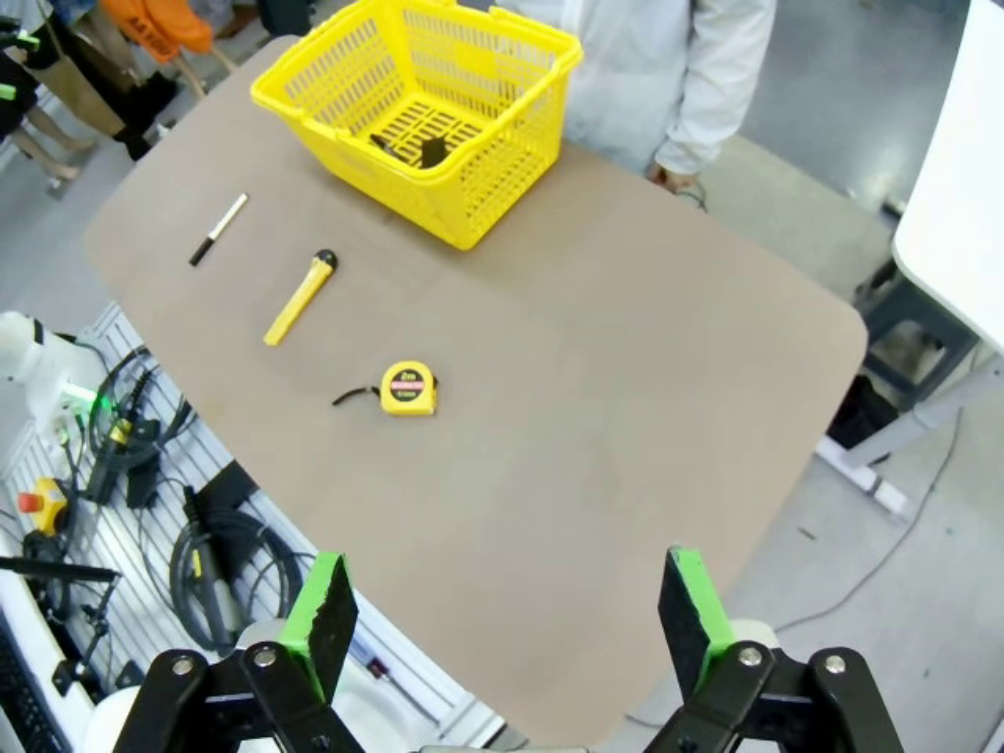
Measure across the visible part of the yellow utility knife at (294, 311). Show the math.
True span ≈ 14.3 cm
Opposite edges: (273, 346), (332, 251)
Span in the image = √((332 - 273)² + (346 - 251)²) = 112 px
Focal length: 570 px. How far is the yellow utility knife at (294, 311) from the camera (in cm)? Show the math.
Depth = focal length · true span / span in the image = 570 · 14.3 / 112 = 72.8 cm
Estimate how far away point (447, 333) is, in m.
0.65
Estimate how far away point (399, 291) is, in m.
0.68
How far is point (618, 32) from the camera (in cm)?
67.9
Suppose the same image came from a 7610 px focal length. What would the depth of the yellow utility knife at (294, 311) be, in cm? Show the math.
Depth = focal length · true span / span in the image = 7610 · 14.3 / 112 = 971.6 cm
